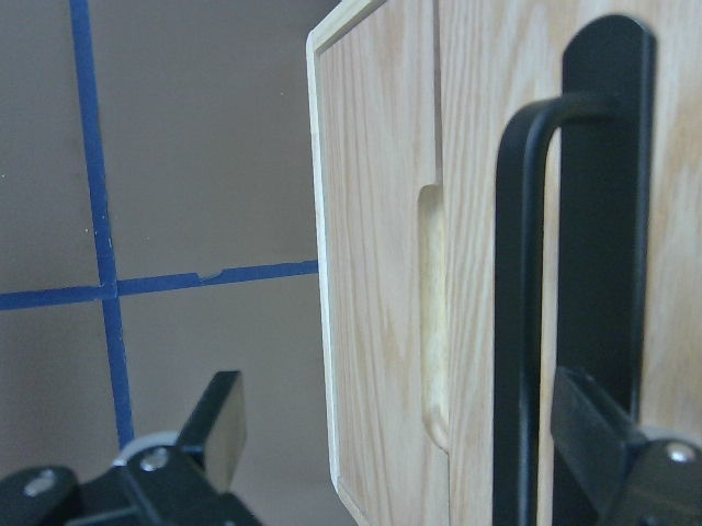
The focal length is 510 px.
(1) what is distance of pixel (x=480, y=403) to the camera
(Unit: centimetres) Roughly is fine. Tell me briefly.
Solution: About 21 centimetres.
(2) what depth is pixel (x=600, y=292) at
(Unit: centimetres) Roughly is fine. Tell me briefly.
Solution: Maybe 15 centimetres.
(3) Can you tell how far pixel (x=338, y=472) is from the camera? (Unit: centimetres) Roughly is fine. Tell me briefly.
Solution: That's 38 centimetres.
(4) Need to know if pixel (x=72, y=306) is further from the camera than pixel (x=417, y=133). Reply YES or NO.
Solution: YES
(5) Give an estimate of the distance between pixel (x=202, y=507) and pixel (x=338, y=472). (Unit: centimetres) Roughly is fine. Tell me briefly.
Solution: About 32 centimetres apart.
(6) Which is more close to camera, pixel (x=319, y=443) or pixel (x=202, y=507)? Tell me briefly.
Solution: Pixel (x=202, y=507) is closest.
